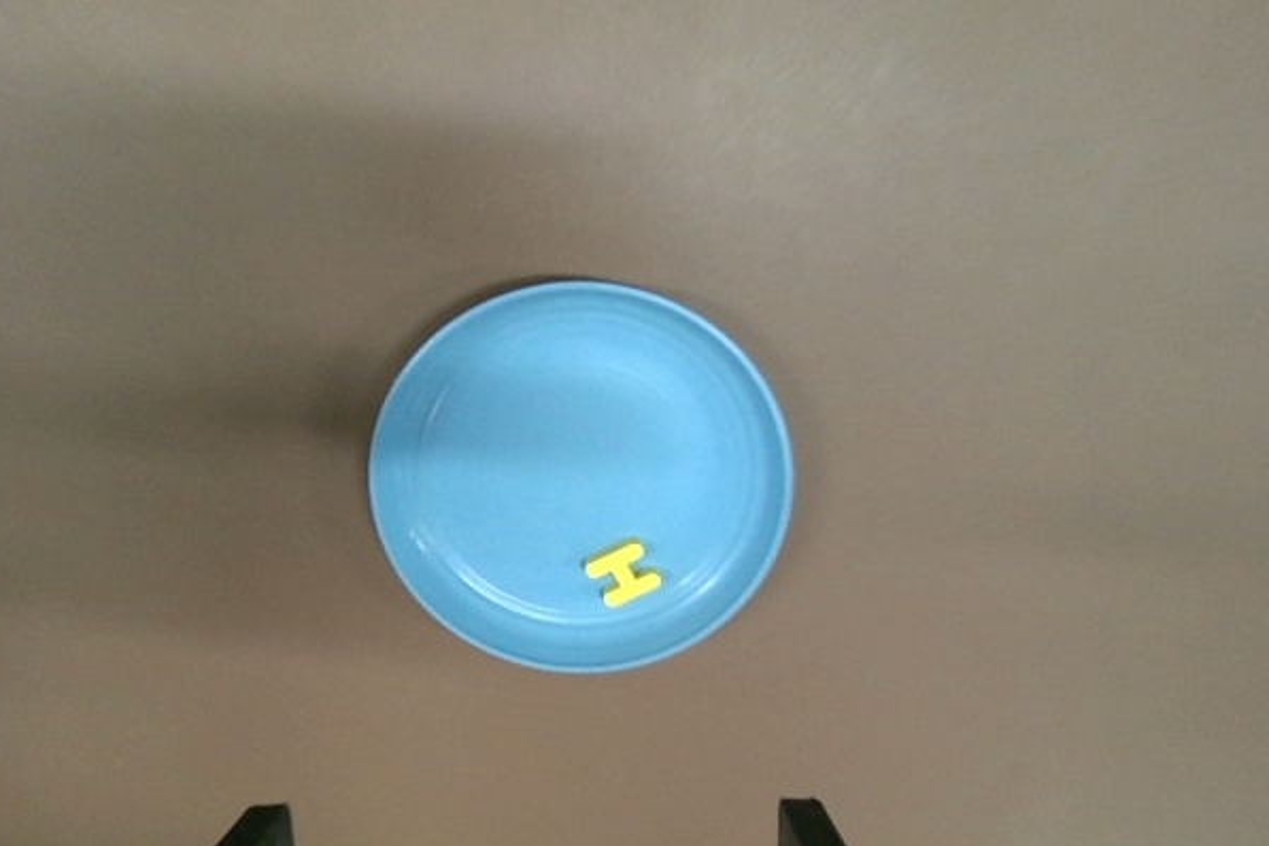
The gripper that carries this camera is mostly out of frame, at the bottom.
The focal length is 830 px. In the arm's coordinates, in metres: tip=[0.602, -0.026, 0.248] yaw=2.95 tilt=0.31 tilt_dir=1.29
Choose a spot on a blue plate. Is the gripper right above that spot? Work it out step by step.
Blue plate: at (581, 451)
Going straight down, the gripper lands at: (578, 423)
Error right in the picture ≈ 0.001 m
Error up in the picture ≈ -0.014 m
Picture right, in the arm's axes = (cos(yaw), sin(yaw)) = (cos(2.95), sin(2.95)) = (-0.982, 0.190)
Picture up, in the arm's axes = (-sin(yaw), cos(yaw)) = (-0.190, -0.982)
Move = error right × picture right + error up × picture up = 0.001 × (-0.982, 0.190) + (-0.014) × (-0.190, -0.982) = (0.002, 0.014) m
New position = tip + move = (0.602, -0.026) + (0.002, 0.014) = (0.604, -0.012) m
Length of the move = √(0.002² + 0.014²) = 0.014 m
Lined up (within 0.02 m)? 0.014 < 0.02, so yes
